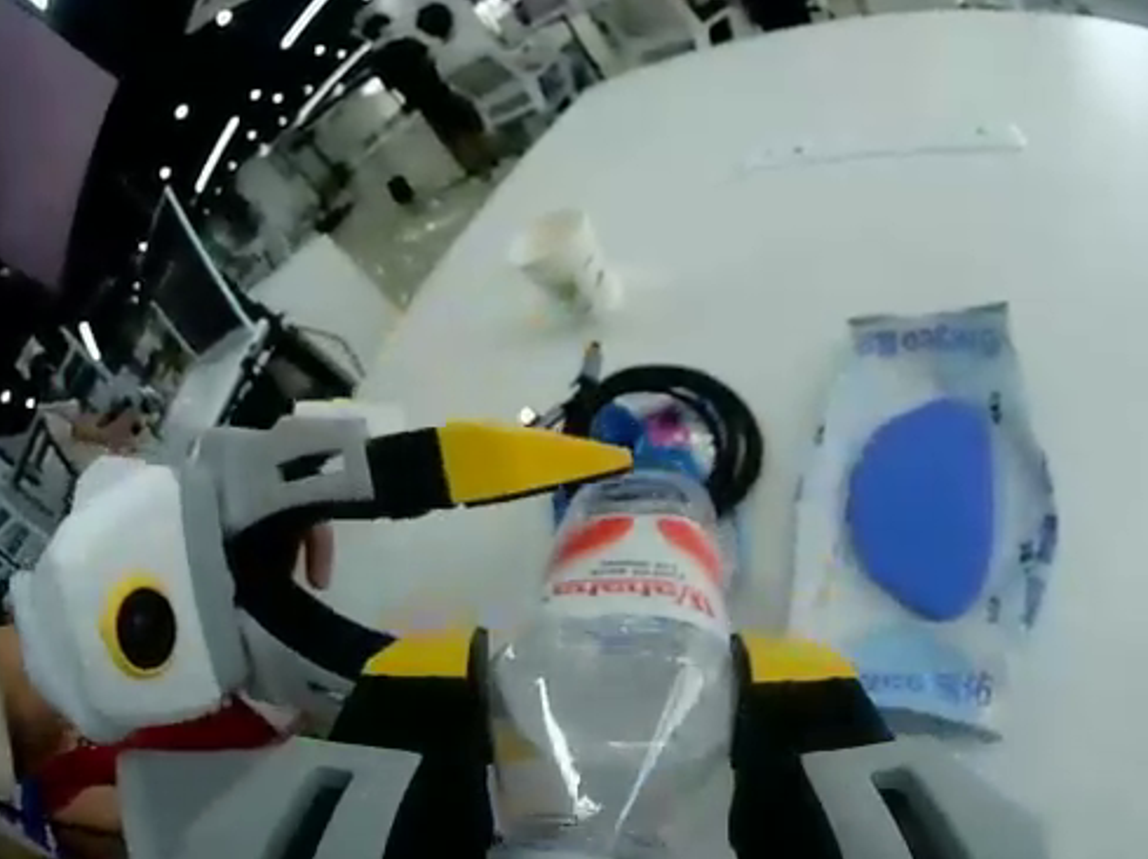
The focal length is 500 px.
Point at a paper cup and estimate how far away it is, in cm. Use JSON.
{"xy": [557, 249], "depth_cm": 34.8}
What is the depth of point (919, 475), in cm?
20.1
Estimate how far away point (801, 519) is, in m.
0.215
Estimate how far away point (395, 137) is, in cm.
392.0
